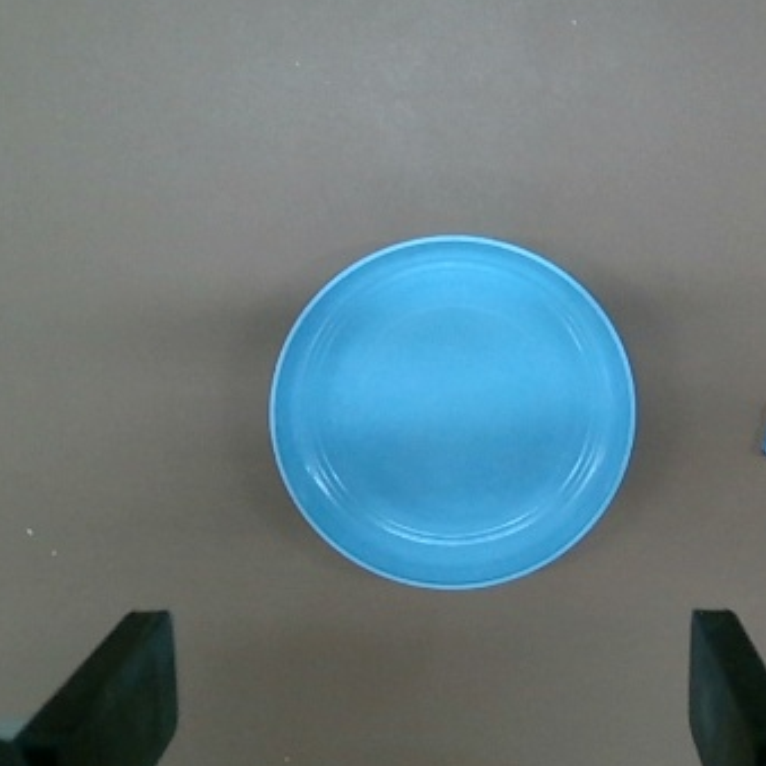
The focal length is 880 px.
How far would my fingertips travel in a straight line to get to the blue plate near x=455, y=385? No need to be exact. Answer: 33 centimetres from the fingertips.
